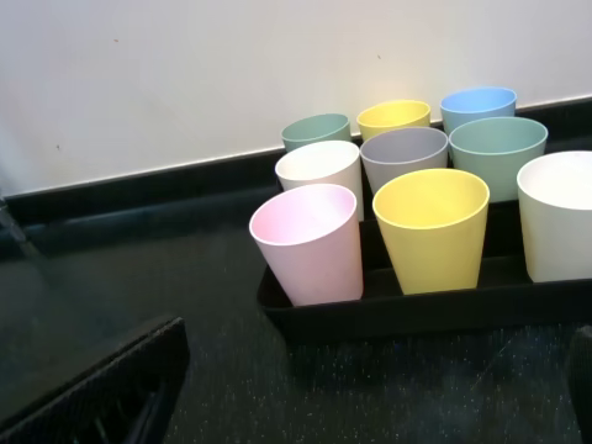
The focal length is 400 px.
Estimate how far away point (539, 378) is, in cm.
24.0
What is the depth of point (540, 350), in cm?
25.6
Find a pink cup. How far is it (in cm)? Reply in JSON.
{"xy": [304, 223], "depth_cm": 31.7}
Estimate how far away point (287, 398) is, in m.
0.263
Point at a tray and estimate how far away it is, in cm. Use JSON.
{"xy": [508, 301], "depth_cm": 26.6}
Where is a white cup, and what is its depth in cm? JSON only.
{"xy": [585, 189], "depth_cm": 28.1}
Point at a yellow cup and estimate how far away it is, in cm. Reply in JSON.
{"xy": [432, 201], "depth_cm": 30.5}
